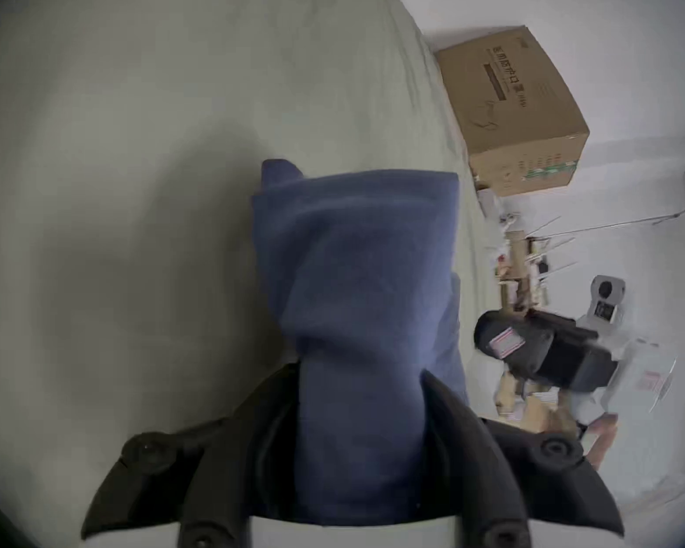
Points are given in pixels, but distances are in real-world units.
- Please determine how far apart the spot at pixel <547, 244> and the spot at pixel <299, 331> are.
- ~3.198 m
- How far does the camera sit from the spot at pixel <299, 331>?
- ~0.085 m
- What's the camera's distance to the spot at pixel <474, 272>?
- ~0.483 m
